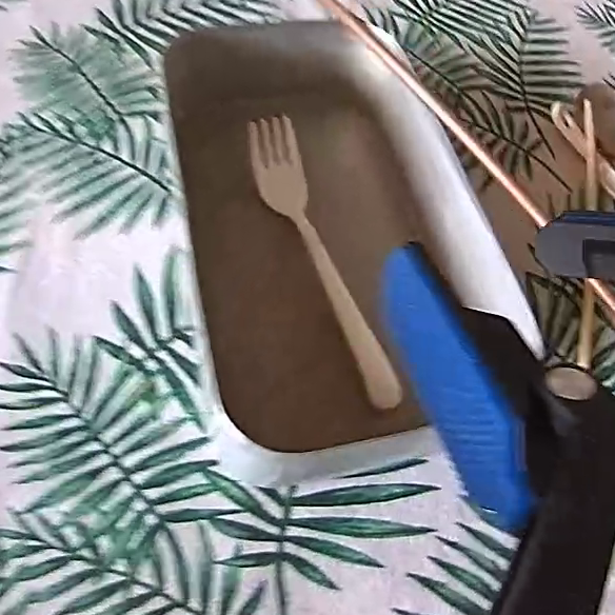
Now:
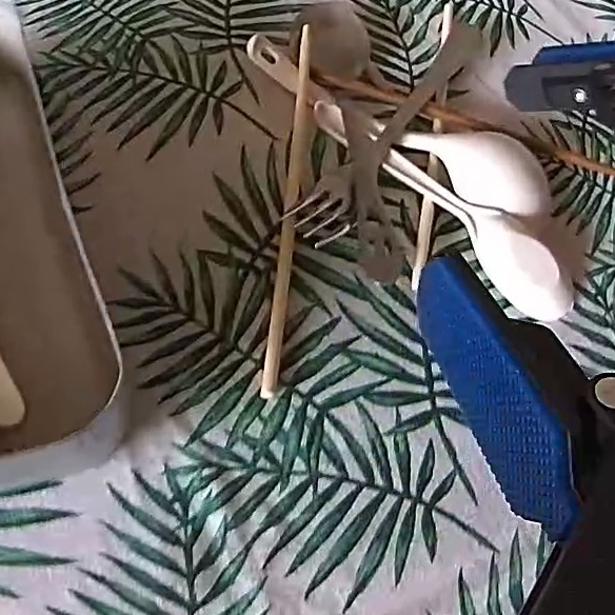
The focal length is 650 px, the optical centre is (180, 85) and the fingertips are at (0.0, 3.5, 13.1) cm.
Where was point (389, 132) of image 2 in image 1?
out of view
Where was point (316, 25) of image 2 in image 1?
[597, 103]
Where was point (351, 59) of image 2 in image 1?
out of view
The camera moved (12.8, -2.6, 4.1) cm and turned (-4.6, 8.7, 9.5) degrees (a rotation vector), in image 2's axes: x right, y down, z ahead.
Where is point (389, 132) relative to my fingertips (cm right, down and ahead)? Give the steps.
In image 1: out of view, so can't triangulate
Depth ≈ 29.3 cm
Right of the camera ≈ 9.8 cm
Down from the camera ≈ 2.2 cm
From the fingertips = (right, down, depth) - fingertips = (9.8, 2.2, 29.3) - (0.0, 3.5, 13.1) = (9.8, -1.3, 16.2) cm
Would closing now pinch that exact spot? no
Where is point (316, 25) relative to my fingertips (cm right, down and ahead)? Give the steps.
In image 1: (597, 103)
Lens distortion: too large to triangulate
Depth ≈ 34.0 cm
Right of the camera ≈ 7.3 cm
Down from the camera ≈ -3.2 cm
From the fingertips = (right, down, depth) - fingertips = (7.3, -3.2, 34.0) - (0.0, 3.5, 13.1) = (7.3, -6.7, 20.9) cm
Would closing now pinch that exact spot? no
